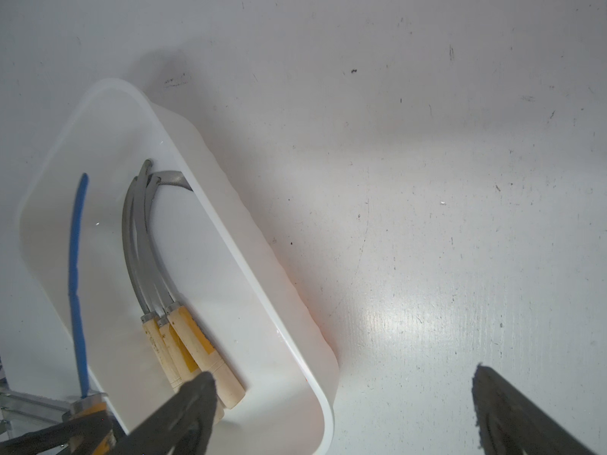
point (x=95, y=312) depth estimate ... 319 mm
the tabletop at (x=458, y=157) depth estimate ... 197 mm
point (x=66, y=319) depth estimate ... 301 mm
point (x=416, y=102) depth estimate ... 201 mm
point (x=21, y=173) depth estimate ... 386 mm
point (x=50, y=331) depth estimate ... 416 mm
